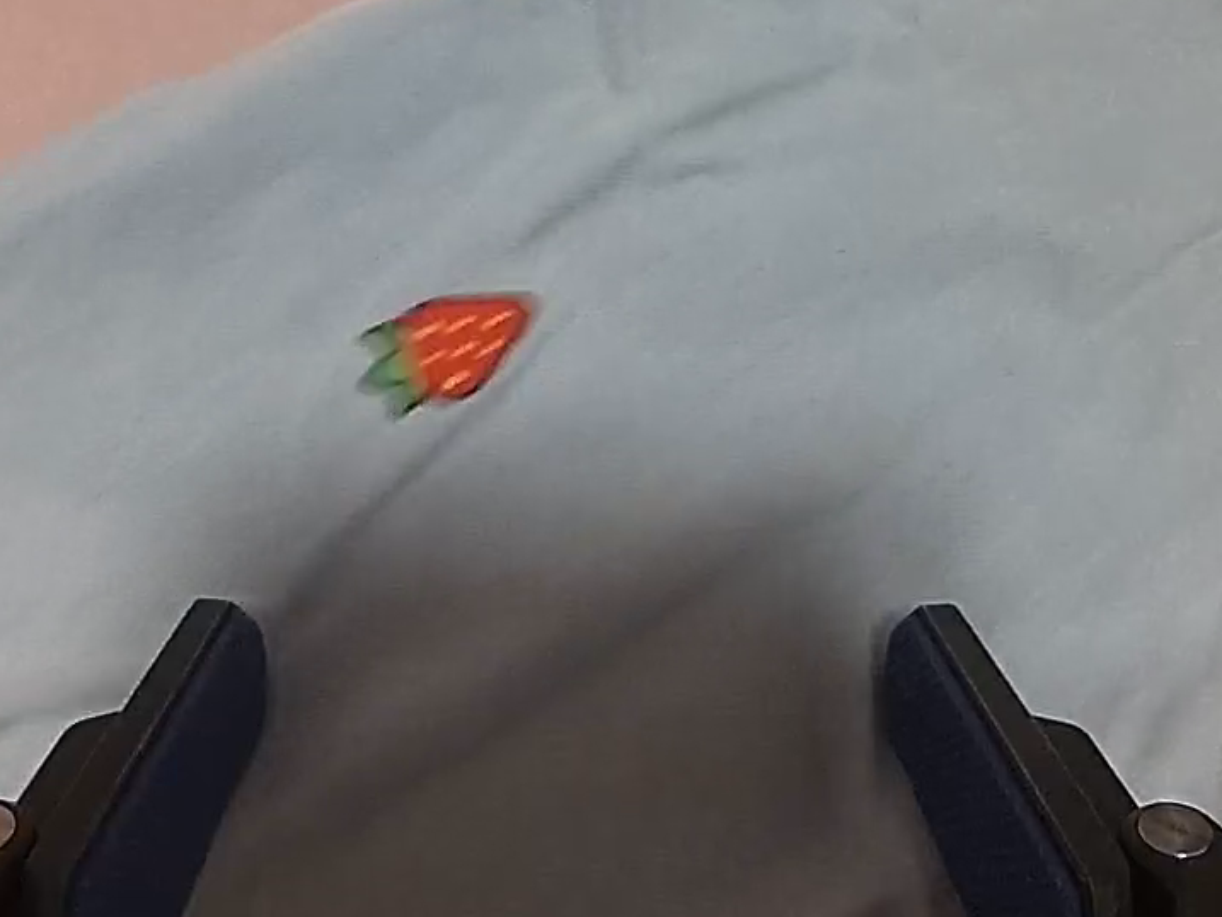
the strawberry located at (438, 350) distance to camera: 134 mm.
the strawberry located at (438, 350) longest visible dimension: 20 mm.
